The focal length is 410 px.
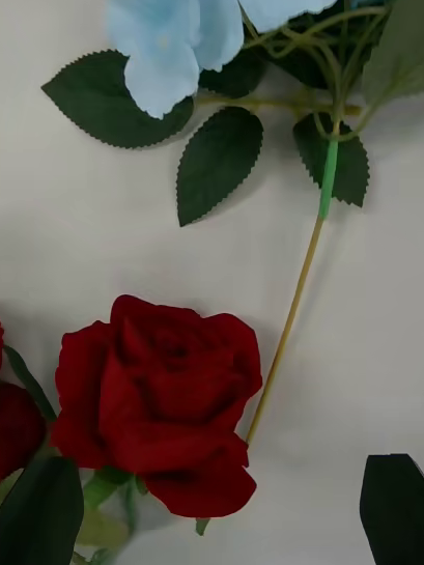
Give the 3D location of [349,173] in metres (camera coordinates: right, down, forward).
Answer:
(0.059, -0.047, 0.173)

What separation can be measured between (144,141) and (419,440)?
191 mm

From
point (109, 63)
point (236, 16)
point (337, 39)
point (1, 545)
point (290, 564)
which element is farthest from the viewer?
point (290, 564)

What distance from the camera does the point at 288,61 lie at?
0.154m

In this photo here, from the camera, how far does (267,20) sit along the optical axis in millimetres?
112

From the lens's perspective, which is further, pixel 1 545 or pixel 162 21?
pixel 162 21

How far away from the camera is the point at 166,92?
0.135 metres

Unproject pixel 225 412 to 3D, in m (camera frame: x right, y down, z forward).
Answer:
(0.005, 0.047, 0.150)

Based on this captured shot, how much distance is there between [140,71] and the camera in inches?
5.51

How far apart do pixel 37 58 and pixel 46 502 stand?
196 millimetres

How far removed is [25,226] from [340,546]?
22.3cm

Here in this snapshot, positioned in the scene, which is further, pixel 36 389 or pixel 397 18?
pixel 36 389

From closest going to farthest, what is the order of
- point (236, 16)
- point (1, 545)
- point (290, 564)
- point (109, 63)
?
point (1, 545) < point (236, 16) < point (109, 63) < point (290, 564)

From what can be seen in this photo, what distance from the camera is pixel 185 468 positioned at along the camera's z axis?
0.157m

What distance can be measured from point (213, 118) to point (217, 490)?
156 mm

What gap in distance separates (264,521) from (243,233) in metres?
0.144

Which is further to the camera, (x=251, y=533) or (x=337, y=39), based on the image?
(x=251, y=533)

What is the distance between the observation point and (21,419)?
198 mm

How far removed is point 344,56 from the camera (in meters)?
0.149

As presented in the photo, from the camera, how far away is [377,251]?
0.185 m

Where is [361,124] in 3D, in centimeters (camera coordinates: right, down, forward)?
(5.9, -6.2, 15.8)

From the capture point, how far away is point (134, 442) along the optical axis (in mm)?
146
